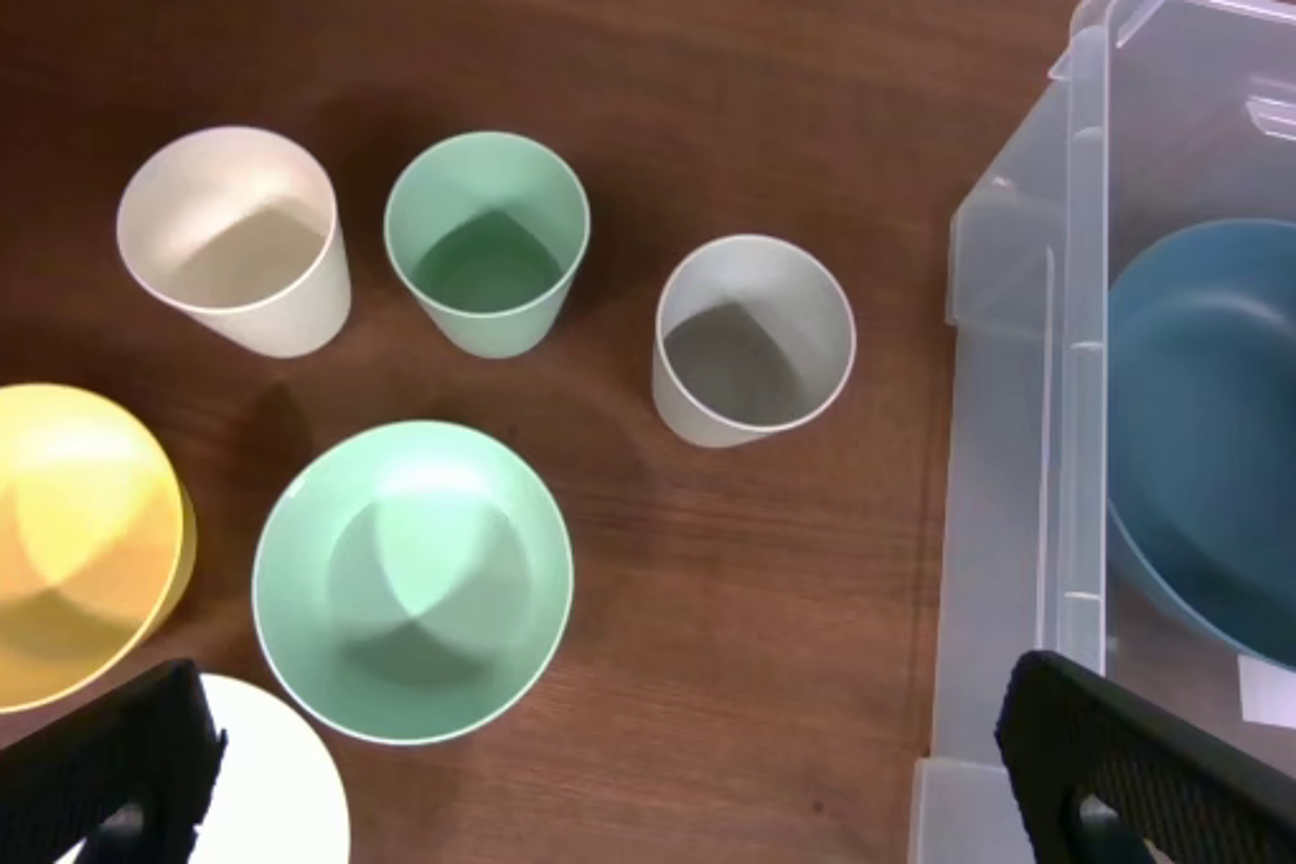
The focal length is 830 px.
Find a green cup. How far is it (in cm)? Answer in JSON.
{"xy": [415, 573], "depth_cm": 35.7}
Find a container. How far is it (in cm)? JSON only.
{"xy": [1233, 105], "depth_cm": 34.0}
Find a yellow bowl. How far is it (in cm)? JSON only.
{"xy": [19, 529], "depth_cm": 34.5}
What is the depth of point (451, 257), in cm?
38.0
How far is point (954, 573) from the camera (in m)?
0.365
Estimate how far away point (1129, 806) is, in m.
0.074
